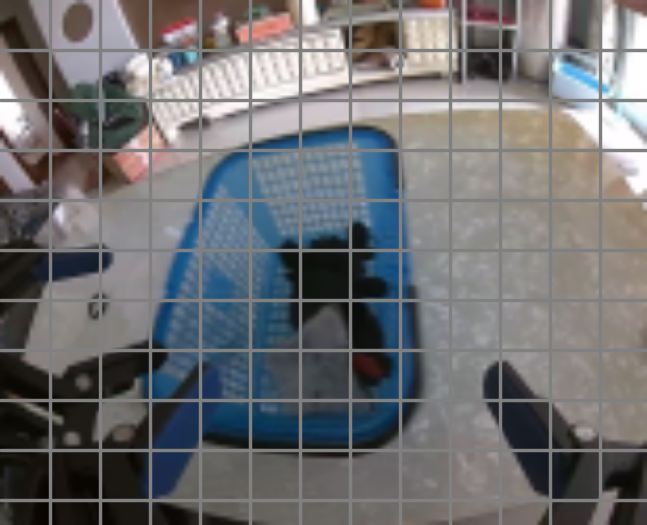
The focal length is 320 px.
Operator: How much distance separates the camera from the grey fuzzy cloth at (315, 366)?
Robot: 0.259 meters
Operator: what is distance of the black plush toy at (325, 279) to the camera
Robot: 0.290 meters
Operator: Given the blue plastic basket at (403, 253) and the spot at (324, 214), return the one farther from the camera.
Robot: the spot at (324, 214)
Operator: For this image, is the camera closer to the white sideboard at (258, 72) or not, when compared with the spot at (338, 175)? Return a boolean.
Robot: false
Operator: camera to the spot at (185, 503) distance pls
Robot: 0.244 meters
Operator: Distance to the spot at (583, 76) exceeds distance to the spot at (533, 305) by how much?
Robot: 0.749 meters
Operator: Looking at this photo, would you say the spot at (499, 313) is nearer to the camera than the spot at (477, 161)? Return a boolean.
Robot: true
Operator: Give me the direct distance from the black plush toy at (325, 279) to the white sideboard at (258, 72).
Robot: 1.592 meters
